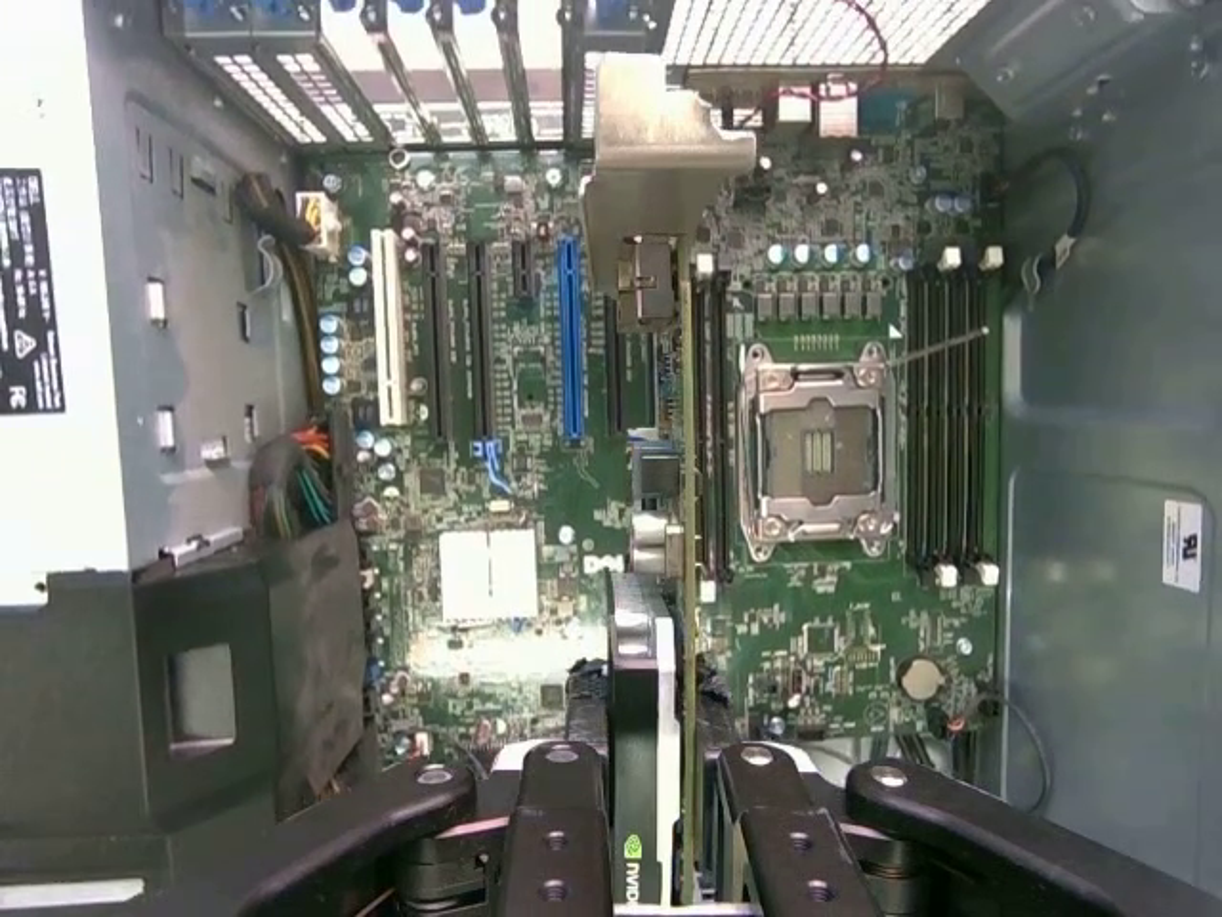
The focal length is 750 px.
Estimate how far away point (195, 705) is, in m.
0.222
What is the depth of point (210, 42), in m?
0.233
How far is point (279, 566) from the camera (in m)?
0.250
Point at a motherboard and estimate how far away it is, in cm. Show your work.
Position in the image: (510, 415)
Edge pixels: (357, 439), (996, 409)
Apparent size = √((996 - 357)² + (439 - 409)²) = 640 px
Real size ≈ 30.1 cm
Depth = focal length × real size / apparent size = 750 × 30.1 / 640 = 35.3 cm
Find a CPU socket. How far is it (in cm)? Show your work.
Position in the image: (816, 421)
Edge pixels: (814, 366), (818, 540)
Apparent size = √((818 - 814)² + (540 - 366)²) = 174 px
Real size ≈ 8.2 cm
Depth = focal length × real size / apparent size = 750 × 8.2 / 174 = 35.3 cm
